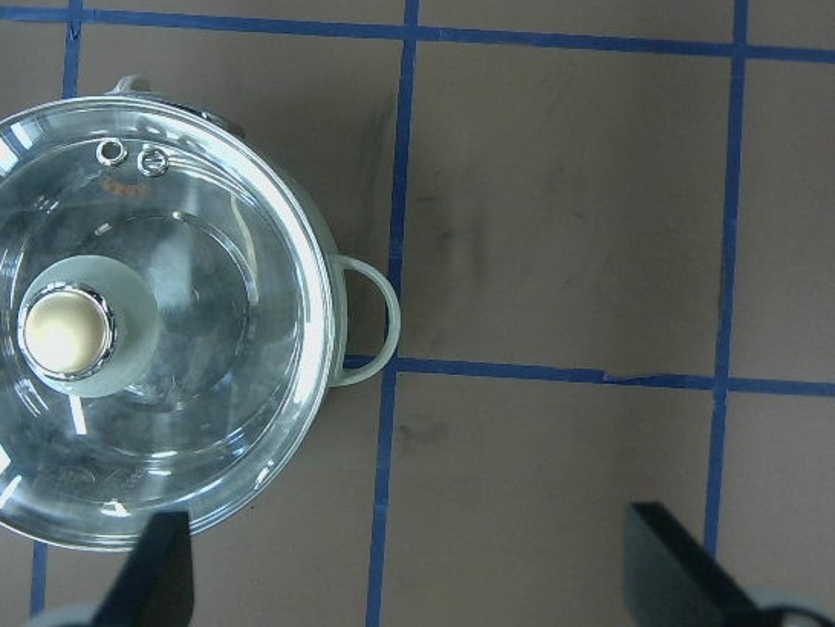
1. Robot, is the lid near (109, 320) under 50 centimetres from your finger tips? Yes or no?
yes
